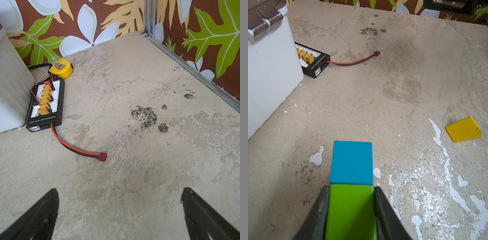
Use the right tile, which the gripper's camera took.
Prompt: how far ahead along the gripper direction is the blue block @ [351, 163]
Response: 1.2 cm

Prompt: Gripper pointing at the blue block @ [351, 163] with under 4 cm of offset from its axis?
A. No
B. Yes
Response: B

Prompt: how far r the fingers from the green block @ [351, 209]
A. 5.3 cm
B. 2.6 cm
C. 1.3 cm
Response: C

